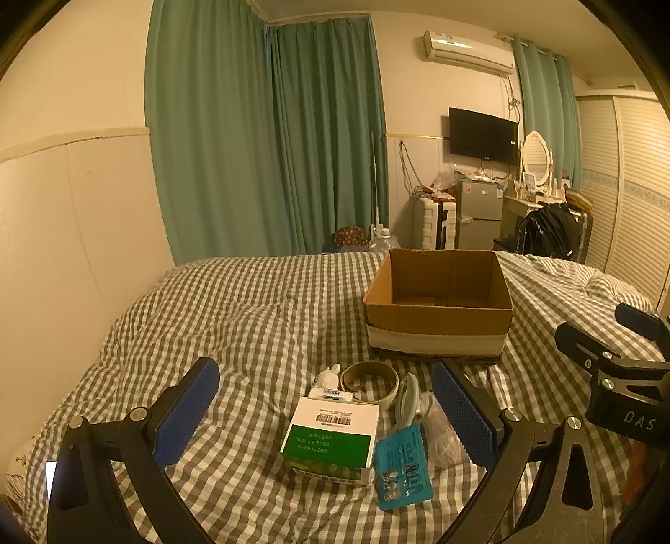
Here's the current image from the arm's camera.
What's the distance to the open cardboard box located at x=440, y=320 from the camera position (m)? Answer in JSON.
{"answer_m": 0.35}
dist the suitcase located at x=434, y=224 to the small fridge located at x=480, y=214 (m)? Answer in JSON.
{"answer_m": 0.43}
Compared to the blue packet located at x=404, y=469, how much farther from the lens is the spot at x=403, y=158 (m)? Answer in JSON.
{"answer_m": 1.78}
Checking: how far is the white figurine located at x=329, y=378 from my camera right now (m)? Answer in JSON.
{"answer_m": 0.36}
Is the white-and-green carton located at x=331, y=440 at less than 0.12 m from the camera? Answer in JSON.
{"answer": false}
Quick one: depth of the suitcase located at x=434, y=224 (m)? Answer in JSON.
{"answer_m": 1.80}
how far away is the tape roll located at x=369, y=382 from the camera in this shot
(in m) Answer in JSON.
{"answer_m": 0.39}
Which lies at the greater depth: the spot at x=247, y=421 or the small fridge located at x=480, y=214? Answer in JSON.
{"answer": "small fridge located at x=480, y=214"}
